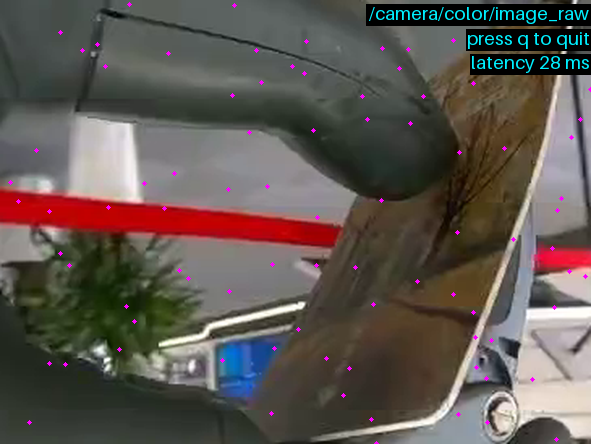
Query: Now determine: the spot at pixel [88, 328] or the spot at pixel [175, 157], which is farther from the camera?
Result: Seen from the camera, of the spot at pixel [88, 328] and the spot at pixel [175, 157] the further one is the spot at pixel [175, 157].
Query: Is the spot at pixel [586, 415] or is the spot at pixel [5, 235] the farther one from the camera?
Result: Of the spot at pixel [586, 415] and the spot at pixel [5, 235], the one farther from the camera is the spot at pixel [586, 415].
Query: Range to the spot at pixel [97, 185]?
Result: From where the picture was taken, the spot at pixel [97, 185] is about 288 centimetres away.
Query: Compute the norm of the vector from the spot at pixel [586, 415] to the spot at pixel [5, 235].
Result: The straight-line distance between the spot at pixel [586, 415] and the spot at pixel [5, 235] is 433 centimetres.
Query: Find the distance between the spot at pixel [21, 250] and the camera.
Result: The spot at pixel [21, 250] lies at roughly 355 centimetres from the camera.
